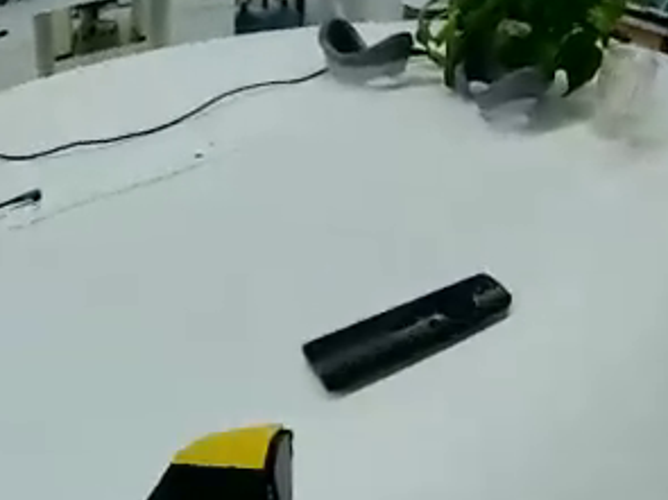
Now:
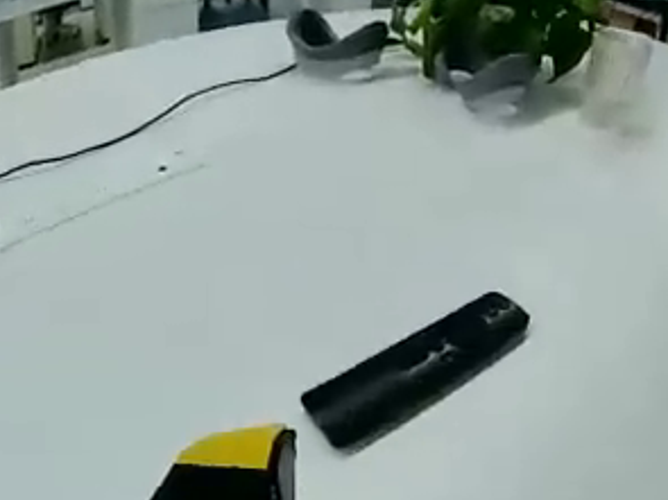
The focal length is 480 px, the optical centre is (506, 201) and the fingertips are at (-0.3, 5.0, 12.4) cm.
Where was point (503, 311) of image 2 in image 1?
[490, 291]
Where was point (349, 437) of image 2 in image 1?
[344, 383]
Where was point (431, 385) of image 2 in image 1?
[420, 345]
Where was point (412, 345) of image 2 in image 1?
[405, 311]
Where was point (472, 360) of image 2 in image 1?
[458, 328]
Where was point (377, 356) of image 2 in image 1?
[373, 318]
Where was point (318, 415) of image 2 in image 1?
[317, 364]
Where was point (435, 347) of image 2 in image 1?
[425, 313]
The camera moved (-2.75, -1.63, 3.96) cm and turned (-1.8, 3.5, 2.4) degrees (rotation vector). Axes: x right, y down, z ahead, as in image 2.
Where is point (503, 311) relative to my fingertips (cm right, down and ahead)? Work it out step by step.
In image 1: (490, 291)
Lens distortion: small
Corrected for the turn = (490, 291) rotated by (1.8, -3.5, -2.4) degrees = (464, 277)
Shift in x = 464 - 503 = -39 px
Pixels from centre = 464 - 506 = -42 px
Depth = (focal length × move right - pixels from centre × move ahead) / shift = (480 × (-2.75) - (-42) × 3.96) / (-39) = (-1320 - (-166.32)) / (-39) = -1153.68 / (-39) = 29.6 cm
Right of the camera = (x - centre x) × depth / focal length = (503 - 506) × 29.6 / 480 = -0.2 cm
Down from the camera = (y - centre y) × depth / focal length = (311 - 201) × 29.6 / 480 = 6.8 cm
From the fingertips = (right, down, depth) - fingertips = (-0.2, 6.8, 29.6) - (-0.3, 5.0, 12.4) = (0.1, 1.8, 17.2) cm
Would the fingertips close on that exact spot? no
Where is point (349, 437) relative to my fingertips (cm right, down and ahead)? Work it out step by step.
In image 1: (344, 383)
Lens distortion: too large to triangulate
Depth by eye ≈ 21.0 cm
Right of the camera ≈ -7.8 cm
Down from the camera ≈ 11.8 cm
From the fingertips = (right, down, depth) - fingertips = (-7.8, 11.8, 21.0) - (-0.3, 5.0, 12.4) = (-7.5, 6.8, 8.6) cm
Would the fingertips close on that exact spot? no
